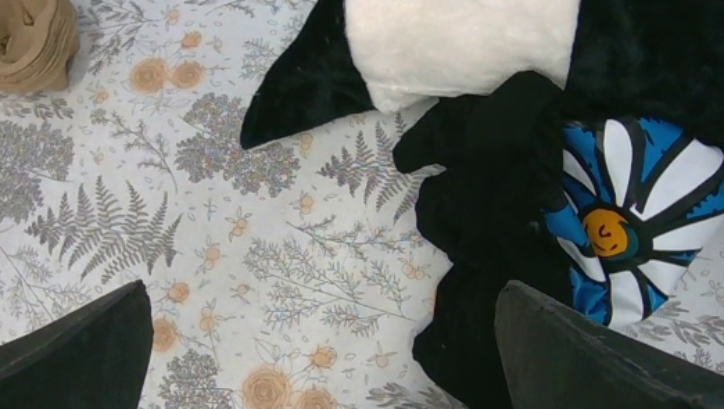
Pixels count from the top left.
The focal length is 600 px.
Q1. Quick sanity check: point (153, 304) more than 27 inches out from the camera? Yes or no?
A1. no

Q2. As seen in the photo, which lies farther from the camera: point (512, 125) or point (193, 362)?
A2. point (193, 362)

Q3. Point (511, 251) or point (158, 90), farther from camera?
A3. point (158, 90)

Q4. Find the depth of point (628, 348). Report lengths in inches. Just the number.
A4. 4.0

